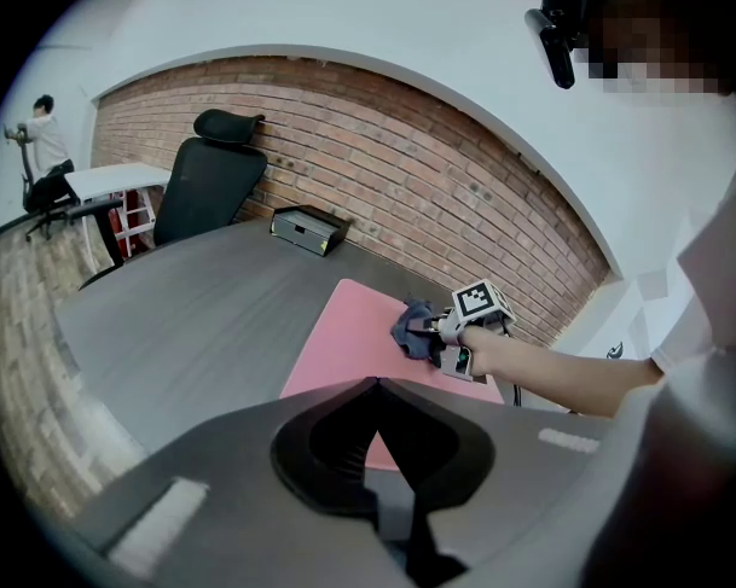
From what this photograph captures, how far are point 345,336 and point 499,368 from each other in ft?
0.839

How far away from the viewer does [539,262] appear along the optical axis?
70.0 cm

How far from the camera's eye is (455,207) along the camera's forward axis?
2.157 ft

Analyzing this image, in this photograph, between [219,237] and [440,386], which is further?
[219,237]

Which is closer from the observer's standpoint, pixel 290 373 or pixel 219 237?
pixel 290 373

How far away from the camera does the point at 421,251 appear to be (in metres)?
0.764

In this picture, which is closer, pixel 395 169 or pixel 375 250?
pixel 395 169

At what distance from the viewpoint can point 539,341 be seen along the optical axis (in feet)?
3.021

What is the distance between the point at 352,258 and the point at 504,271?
0.726 m

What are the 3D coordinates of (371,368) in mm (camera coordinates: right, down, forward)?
(6, 126, 293)

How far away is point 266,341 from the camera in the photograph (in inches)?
9.95

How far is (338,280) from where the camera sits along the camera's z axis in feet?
1.580

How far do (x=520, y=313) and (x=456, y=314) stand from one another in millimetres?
920

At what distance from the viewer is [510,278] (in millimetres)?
762

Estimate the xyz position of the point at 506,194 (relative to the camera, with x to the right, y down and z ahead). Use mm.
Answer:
(585, -422, 594)

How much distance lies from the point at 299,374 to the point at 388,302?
310 millimetres

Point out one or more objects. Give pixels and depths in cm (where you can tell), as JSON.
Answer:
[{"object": "office chair", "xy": [210, 170]}, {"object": "black box", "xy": [309, 231], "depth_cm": 52.1}, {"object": "brick wall", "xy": [446, 194], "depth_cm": 64.1}]

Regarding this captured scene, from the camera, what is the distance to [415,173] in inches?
24.39
